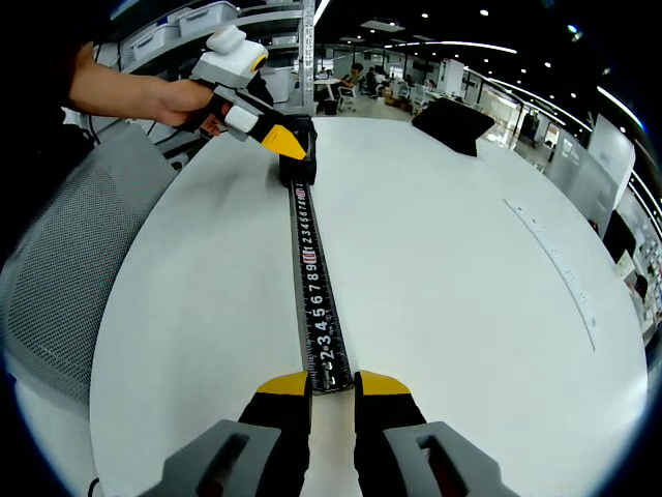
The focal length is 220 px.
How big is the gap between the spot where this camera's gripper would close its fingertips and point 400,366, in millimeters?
42

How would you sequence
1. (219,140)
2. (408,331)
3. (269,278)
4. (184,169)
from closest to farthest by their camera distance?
(408,331) → (269,278) → (184,169) → (219,140)

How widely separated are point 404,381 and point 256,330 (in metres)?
0.108

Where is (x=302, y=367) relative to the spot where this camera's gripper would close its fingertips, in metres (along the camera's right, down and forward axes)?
(-0.024, 0.004, 0.004)

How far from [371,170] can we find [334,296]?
8.19 inches

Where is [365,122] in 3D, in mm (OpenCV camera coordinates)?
(81, -362, 471)

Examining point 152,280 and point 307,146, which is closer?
point 152,280

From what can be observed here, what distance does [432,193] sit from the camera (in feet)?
0.845

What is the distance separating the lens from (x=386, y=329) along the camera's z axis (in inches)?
5.80

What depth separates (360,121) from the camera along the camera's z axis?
0.475 meters

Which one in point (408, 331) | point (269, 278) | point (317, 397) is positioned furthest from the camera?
point (269, 278)

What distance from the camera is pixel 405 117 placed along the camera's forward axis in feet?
10.577

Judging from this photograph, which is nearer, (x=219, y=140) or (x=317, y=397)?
(x=317, y=397)

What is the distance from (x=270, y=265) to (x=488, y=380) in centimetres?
20.1

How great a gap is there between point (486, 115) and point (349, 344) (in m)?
0.570

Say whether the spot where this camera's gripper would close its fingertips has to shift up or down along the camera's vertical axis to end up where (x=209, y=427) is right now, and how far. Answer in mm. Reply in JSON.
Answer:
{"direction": "down", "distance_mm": 45}

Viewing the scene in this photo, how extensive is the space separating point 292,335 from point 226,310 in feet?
0.187

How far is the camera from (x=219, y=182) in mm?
272

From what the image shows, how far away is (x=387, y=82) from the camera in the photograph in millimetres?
3666

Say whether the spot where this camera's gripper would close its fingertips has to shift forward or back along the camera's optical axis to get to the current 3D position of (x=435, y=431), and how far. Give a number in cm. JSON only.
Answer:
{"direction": "back", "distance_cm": 7.6}

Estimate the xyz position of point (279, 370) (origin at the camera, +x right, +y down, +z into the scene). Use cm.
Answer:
(-3.5, 6.9, 12.8)

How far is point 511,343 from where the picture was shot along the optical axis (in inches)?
5.28

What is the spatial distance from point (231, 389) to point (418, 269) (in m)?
0.173

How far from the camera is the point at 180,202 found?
24.7 centimetres

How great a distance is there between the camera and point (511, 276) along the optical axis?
0.581ft

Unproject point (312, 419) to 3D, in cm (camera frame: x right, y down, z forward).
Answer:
(-1.3, 9.3, 10.8)

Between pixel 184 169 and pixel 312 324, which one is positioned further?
pixel 184 169
